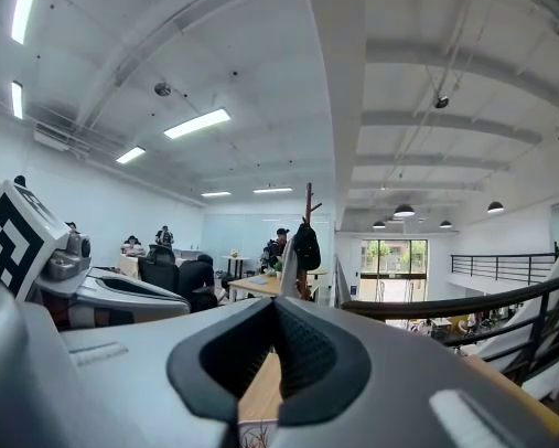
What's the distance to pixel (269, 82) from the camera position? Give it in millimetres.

Roughly 1962 mm.

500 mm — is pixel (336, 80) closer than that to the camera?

no

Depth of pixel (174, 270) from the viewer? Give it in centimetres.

Its depth is about 125.1 cm.

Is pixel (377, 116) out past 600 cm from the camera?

no

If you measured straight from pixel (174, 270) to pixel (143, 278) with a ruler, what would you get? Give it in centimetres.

36.6 cm

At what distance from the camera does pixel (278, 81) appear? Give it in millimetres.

1936 mm from the camera.

